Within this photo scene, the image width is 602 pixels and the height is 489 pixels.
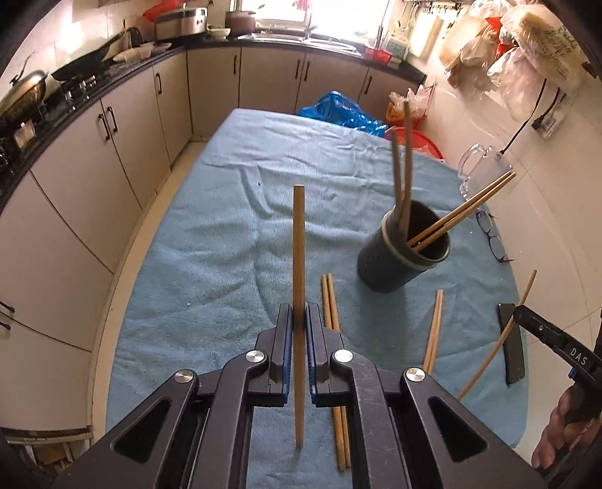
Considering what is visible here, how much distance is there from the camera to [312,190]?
360 millimetres

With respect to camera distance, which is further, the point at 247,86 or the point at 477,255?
the point at 247,86

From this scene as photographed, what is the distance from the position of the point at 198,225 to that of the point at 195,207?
35 mm

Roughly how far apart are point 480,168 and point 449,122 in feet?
1.998

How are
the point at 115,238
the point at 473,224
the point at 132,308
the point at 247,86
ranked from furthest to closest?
the point at 247,86 → the point at 115,238 → the point at 473,224 → the point at 132,308

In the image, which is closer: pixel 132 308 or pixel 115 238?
pixel 132 308

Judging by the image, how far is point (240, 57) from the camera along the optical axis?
949 millimetres

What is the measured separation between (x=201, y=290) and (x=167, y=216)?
0.126 m

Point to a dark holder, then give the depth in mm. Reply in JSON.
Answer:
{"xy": [405, 250], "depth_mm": 213}

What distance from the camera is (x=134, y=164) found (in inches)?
33.41

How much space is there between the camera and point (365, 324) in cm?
26.2

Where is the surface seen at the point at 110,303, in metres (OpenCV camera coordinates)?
(-0.901, 0.252, 0.813)

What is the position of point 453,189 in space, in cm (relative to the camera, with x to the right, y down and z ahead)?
(38.1, -15.1, 46.7)

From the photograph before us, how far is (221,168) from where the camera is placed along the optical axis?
35.1 centimetres

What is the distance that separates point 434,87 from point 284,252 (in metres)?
1.285

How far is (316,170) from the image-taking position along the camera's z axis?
1.274 feet

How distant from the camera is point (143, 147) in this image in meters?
0.883

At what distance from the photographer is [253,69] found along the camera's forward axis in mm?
1023
